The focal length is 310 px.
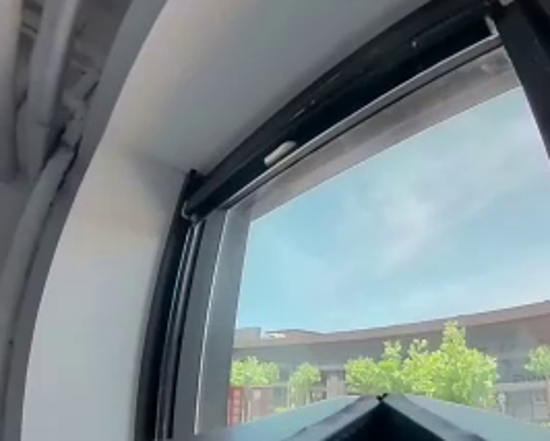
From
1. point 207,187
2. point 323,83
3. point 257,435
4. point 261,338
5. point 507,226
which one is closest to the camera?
point 257,435

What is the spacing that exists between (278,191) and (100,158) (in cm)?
48.9

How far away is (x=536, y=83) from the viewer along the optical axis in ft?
0.650

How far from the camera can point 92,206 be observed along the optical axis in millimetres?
785

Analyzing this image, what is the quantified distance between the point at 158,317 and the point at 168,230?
0.237m

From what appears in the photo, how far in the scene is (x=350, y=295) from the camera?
1.511 ft

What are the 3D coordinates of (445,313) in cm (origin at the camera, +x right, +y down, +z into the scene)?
(19.7, 11.2, 32.0)

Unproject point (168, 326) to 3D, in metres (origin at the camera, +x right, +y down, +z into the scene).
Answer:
(-0.259, 0.241, 0.740)

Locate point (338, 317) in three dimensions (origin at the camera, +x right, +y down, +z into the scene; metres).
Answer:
(0.093, 0.152, 0.468)

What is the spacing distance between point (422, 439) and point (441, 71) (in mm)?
496

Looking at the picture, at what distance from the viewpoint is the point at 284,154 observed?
0.557 metres

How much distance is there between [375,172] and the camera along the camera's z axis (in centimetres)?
49.8

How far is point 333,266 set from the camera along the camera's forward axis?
20.14 inches

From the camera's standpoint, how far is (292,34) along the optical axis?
513 mm

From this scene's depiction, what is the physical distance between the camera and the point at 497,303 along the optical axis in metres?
0.268

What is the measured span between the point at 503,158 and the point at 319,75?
0.391m

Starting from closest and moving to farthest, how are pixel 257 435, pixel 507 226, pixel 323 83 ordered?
pixel 257 435 → pixel 507 226 → pixel 323 83

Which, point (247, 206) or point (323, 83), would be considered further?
point (247, 206)

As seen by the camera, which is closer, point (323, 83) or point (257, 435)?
point (257, 435)

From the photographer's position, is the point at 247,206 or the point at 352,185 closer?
the point at 352,185

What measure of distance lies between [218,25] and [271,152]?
242 millimetres

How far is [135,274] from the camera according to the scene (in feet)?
2.619

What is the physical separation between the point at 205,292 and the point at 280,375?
32.5cm
